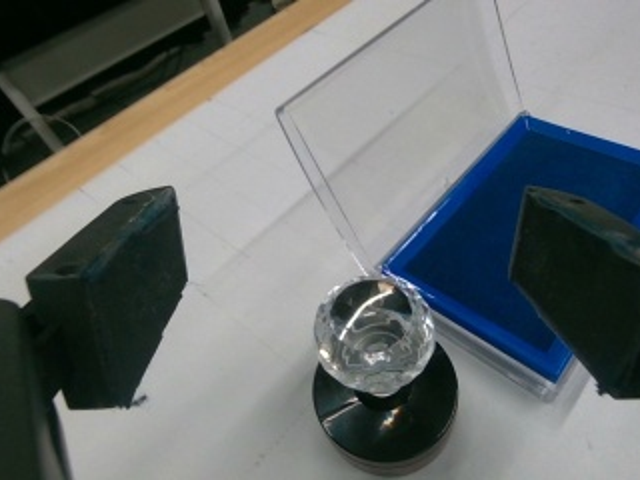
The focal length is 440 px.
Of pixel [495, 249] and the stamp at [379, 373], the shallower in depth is the stamp at [379, 373].
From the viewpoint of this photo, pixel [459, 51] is 214 millimetres away.
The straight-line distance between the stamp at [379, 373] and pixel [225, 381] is 96 millimetres.
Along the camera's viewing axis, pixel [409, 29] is 187 millimetres out.
